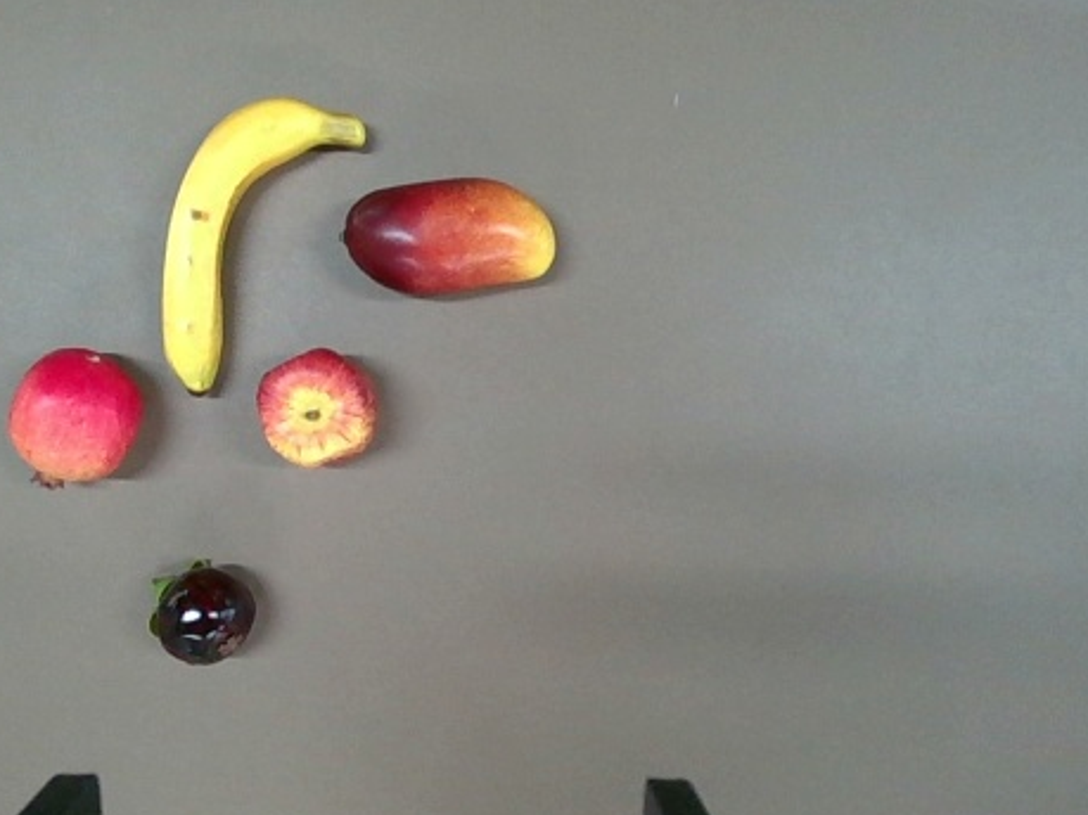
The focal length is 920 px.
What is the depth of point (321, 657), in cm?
60.6
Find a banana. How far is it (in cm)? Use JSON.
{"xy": [271, 131], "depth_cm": 53.7}
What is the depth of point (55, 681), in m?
0.614
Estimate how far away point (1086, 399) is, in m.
0.567
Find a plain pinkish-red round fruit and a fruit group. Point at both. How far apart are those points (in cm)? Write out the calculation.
Plain pinkish-red round fruit: pixel (77, 408), depth: about 52.7 cm
Fruit group: pixel (461, 233), depth: about 52.0 cm
Offset across the image: about 24.2 cm
Depth offset = 52.7 - 52.0 = 0.7 cm
Distance = sqrt(offset across the image^2 + depth offset^2) = sqrt(24.2^2 + 0.7^2) = 24.2 cm
